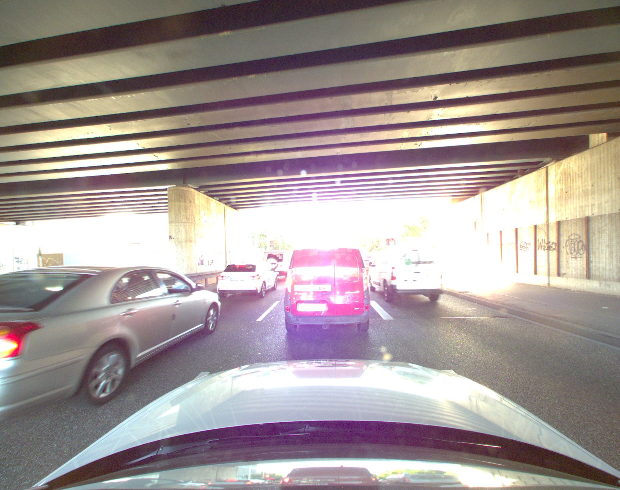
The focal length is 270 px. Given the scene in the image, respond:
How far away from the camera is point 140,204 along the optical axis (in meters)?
19.0

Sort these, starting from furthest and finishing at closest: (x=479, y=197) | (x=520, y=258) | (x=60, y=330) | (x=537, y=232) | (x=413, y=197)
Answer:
(x=413, y=197)
(x=479, y=197)
(x=520, y=258)
(x=537, y=232)
(x=60, y=330)

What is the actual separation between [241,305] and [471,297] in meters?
7.72

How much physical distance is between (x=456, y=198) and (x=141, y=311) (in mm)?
19866

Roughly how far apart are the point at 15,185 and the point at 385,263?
67.1ft

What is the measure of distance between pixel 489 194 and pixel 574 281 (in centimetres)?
621

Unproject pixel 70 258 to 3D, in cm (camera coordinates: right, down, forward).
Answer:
(-2473, 145, 2897)

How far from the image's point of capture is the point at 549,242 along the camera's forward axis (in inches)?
383

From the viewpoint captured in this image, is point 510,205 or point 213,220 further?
point 213,220

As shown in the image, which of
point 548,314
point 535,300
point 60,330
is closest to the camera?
point 60,330

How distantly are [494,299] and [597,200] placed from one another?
447 cm

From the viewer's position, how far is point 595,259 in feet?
26.1

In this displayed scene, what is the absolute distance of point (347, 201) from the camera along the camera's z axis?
1900 cm

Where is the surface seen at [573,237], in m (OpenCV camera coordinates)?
(9.07, -0.24, 8.74)

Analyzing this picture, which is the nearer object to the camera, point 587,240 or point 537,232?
point 587,240

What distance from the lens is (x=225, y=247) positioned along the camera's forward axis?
17.1 m

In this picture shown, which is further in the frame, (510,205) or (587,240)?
(510,205)

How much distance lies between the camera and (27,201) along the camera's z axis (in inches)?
663

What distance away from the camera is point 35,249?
994 inches

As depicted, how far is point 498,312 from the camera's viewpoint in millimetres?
6797

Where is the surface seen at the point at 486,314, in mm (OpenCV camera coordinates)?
(4564, 1779, 6595)

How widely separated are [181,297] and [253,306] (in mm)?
3912

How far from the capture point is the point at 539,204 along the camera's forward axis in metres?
10.2
